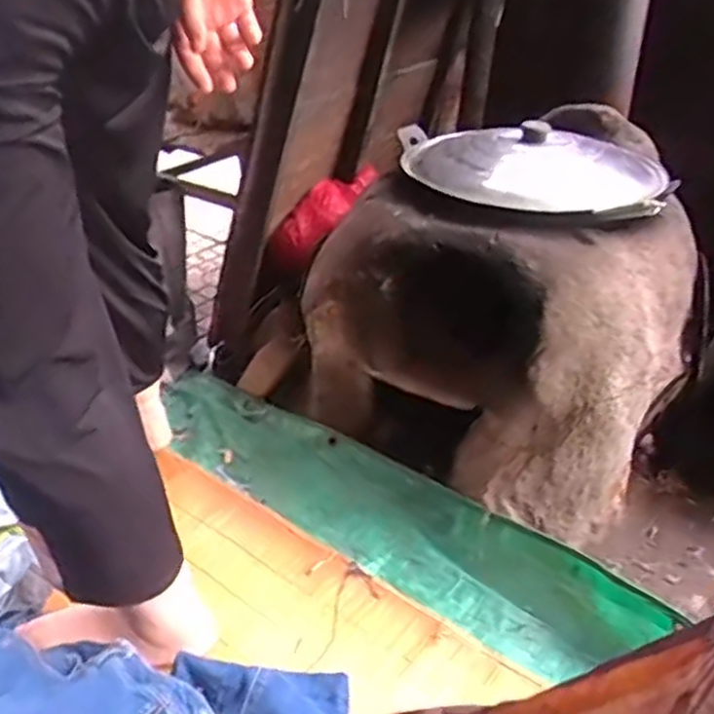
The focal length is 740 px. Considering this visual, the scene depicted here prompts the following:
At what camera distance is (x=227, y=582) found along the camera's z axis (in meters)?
0.978

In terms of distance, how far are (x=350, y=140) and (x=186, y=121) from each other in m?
0.303

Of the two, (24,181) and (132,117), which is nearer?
(24,181)

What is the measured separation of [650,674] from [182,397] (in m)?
1.189

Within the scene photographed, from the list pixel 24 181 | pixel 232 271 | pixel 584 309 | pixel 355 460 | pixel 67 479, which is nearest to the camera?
pixel 24 181

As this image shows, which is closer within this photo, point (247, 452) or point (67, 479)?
point (67, 479)

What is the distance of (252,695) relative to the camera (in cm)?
74.6

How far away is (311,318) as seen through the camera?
1.106 metres

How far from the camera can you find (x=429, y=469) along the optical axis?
3.867ft

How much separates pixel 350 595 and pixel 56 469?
0.467 metres

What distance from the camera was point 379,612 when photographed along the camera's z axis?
3.114ft

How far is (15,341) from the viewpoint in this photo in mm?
581

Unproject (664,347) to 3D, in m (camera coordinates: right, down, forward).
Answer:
(0.419, -0.013, 1.017)

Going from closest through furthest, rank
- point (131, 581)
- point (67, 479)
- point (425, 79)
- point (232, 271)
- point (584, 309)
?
point (67, 479), point (131, 581), point (584, 309), point (232, 271), point (425, 79)

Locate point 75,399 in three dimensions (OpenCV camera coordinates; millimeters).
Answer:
(-242, 37, 630)

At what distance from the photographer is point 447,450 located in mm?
1139

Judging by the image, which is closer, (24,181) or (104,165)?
(24,181)

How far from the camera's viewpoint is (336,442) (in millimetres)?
1182

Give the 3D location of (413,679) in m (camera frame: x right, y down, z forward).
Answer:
(0.064, 0.367, 0.836)

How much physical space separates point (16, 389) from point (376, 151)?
1.148 meters

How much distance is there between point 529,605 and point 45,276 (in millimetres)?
726

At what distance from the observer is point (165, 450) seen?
114.5 centimetres

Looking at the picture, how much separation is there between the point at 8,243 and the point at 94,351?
13.7cm
